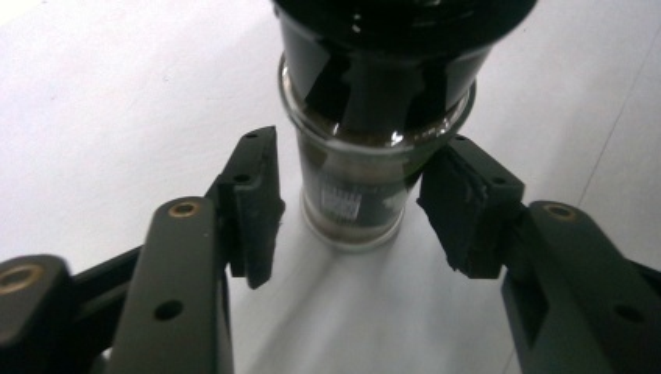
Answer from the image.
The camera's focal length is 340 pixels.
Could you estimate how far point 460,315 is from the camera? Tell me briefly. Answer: Looks like 12.3 centimeters.
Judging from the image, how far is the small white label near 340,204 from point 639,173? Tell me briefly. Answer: 14.6 centimeters
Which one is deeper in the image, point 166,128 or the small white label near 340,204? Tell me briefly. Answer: point 166,128
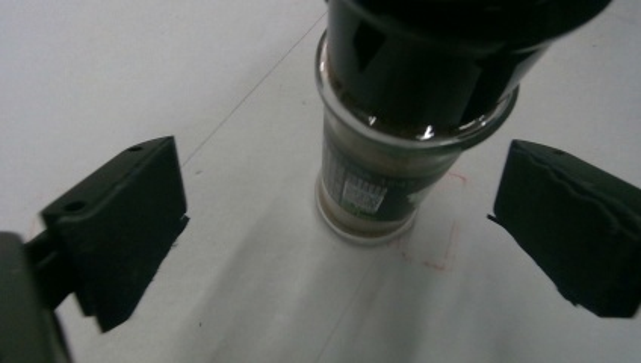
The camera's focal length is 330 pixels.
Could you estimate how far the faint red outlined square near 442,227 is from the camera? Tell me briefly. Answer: Looks like 13.5 centimeters.
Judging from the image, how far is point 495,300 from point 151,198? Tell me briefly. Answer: 12.2 centimeters
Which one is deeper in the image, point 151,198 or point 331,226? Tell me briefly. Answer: point 331,226
